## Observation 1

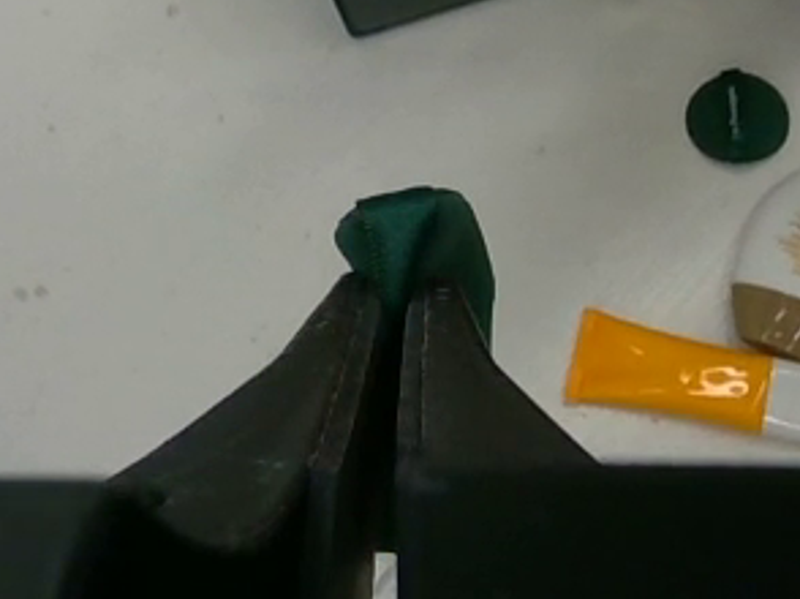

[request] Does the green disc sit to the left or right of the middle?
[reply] right
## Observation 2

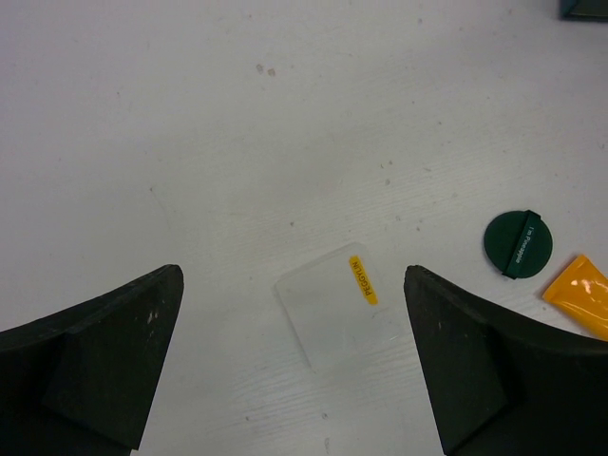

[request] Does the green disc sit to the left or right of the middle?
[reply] right
